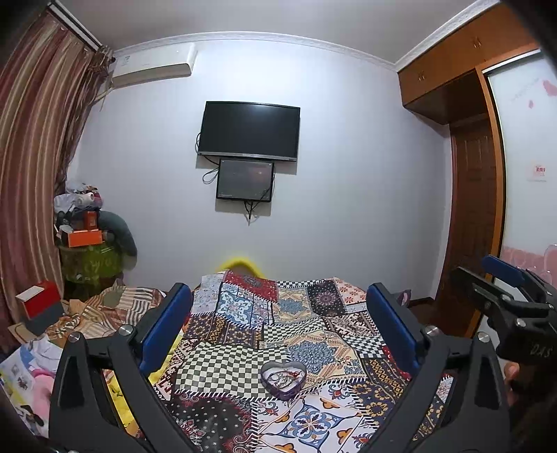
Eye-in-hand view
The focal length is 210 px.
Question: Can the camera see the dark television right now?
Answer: yes

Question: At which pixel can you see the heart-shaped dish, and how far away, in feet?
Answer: 284,380, 1.2 feet

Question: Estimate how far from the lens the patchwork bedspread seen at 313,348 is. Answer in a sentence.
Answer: It's 1.6 feet away.

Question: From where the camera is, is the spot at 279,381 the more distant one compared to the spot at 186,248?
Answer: no

